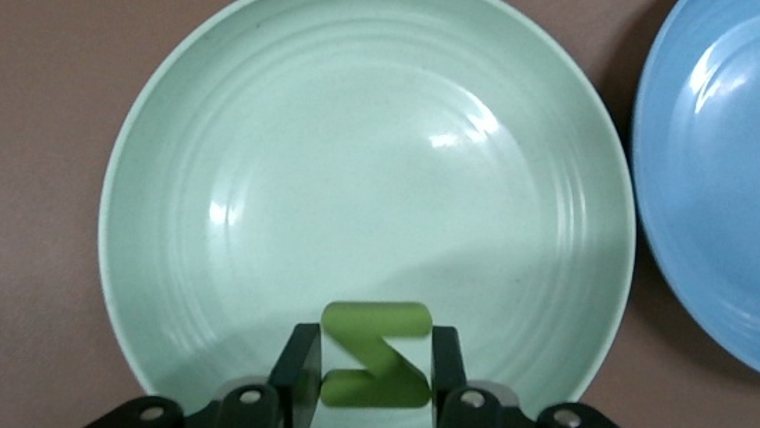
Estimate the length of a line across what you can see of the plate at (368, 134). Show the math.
True span ≈ 19.0 cm
Opposite edges: (105, 186), (630, 192)
Apparent span = √((630 − 105)² + (192 − 186)²) = 525 px
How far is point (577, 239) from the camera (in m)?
0.21
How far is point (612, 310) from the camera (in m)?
0.20
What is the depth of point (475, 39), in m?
0.21
